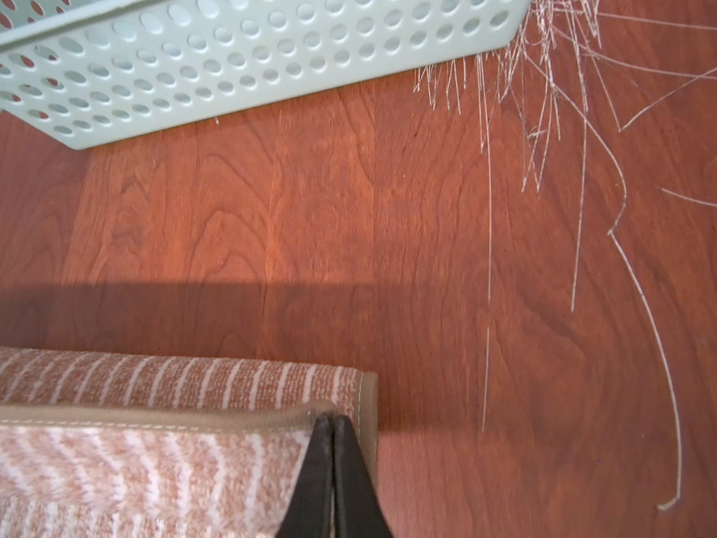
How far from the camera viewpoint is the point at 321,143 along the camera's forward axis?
19.7cm

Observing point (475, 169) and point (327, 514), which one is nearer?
point (327, 514)

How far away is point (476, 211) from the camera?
17.5 centimetres

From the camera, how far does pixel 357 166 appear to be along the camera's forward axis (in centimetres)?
19.0

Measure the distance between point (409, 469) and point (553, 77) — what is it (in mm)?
222

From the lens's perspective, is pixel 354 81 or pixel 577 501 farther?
pixel 354 81

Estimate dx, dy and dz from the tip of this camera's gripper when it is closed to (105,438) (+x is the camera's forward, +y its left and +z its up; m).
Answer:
(0.006, 0.084, -0.007)

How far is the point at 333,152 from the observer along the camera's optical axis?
0.20m

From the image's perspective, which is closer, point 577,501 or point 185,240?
point 577,501

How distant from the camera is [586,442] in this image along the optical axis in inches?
5.73

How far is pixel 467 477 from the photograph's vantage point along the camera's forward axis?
14.7cm

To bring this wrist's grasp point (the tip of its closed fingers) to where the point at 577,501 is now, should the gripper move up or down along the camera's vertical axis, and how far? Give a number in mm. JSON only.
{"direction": "down", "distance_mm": 46}

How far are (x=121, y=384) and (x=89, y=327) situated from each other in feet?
0.34

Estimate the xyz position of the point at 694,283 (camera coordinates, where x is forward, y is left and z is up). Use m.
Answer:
(0.156, -0.161, -0.006)

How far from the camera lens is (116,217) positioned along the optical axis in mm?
203

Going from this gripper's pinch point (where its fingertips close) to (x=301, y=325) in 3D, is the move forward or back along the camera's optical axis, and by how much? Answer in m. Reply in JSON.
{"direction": "forward", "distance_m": 0.076}

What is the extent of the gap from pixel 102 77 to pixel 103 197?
3.18 inches

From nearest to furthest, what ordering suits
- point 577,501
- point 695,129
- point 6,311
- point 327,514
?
1. point 327,514
2. point 577,501
3. point 695,129
4. point 6,311

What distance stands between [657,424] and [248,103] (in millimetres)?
275

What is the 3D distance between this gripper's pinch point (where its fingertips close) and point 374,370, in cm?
6.7

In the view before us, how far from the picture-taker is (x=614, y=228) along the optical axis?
165 millimetres

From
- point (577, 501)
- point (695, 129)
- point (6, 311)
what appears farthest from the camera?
point (6, 311)

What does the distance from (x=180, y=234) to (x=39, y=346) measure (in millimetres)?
117

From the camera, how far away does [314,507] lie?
0.06m

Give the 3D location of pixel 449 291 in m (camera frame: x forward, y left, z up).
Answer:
(0.167, -0.049, -0.011)

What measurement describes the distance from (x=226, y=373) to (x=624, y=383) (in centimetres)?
18.1

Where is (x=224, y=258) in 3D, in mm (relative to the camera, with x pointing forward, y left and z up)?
(187, 86, 6)
